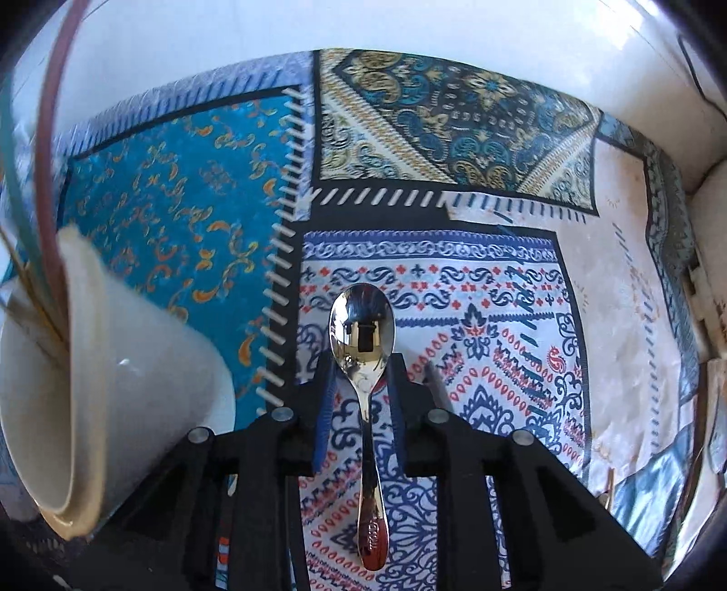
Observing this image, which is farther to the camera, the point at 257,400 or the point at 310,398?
the point at 257,400

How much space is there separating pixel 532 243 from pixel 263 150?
195 mm

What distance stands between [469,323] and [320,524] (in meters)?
0.127

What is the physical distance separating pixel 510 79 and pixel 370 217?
15.4 cm

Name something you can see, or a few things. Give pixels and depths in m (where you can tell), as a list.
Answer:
- patterned cloth (182, 191): 0.161 m
- green stick (23, 218)
- dark chopstick (436, 387)
- cream ceramic crock (114, 387)
- reddish stick (46, 150)
- spoon (364, 346): 0.123 m

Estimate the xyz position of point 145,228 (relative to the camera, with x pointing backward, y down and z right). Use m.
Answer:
(-0.151, -0.046, -0.156)

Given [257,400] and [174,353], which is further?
[257,400]

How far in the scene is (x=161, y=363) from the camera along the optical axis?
0.221 feet

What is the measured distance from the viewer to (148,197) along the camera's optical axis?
6.31 inches

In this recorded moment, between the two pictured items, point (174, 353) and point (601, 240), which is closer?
point (174, 353)

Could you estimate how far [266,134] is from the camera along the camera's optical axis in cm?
16.7

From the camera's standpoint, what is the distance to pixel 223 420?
0.337 feet

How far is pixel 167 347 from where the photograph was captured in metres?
0.075

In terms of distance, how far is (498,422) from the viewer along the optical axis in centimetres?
11.9

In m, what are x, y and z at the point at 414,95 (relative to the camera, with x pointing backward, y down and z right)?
(-0.152, -0.134, 0.034)

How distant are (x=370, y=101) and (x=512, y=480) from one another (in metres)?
0.209

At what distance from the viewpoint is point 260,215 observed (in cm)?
15.5

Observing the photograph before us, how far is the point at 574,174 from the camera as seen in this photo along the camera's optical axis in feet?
0.575
